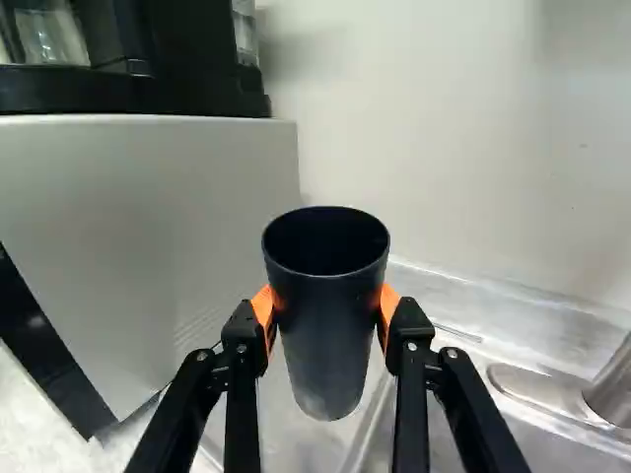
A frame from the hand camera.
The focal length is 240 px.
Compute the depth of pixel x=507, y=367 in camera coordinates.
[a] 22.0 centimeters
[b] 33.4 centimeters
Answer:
b
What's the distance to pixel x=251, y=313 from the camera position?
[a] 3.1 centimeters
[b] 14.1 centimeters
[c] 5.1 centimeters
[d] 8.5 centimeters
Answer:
b
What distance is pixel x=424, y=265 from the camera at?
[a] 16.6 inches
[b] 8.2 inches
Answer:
a
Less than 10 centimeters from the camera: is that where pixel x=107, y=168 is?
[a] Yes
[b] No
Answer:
b
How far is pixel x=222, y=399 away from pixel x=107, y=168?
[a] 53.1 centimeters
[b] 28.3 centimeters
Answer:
b
